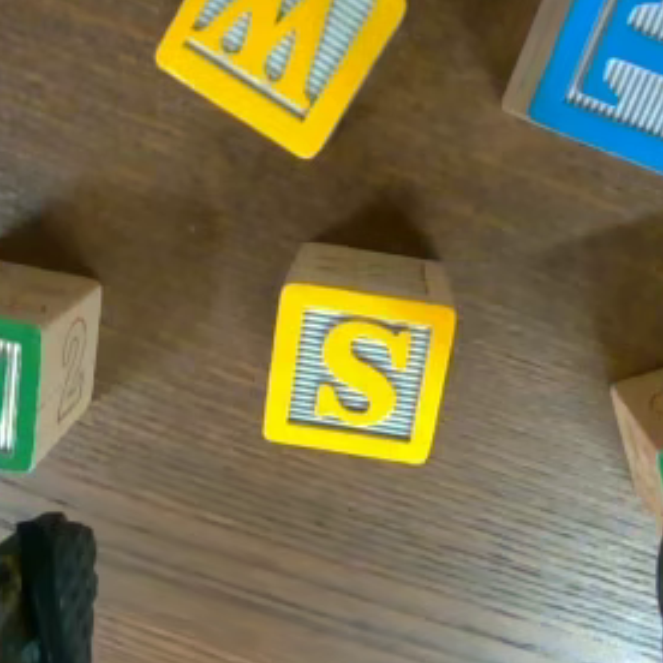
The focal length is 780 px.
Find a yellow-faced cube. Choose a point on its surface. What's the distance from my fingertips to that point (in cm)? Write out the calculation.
Where the fingertips would meet: at (343, 554), depth ≈ 9.5 cm
Yellow-faced cube: at (366, 301), depth ≈ 13.1 cm
Forward = object depth − fingertip depth = 13.1 − 9.5 = 3.6 cm
Right of the fingertips ≈ 0.4 cm
Down from the fingertips ≈ -3.0 cm
Distance = √(forward² + right² + down²) = √(3.6² + 0.4² + (-3.0)²) = 4.7 cm
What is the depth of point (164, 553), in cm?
18.3
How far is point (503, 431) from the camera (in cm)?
17.0
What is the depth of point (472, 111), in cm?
15.3
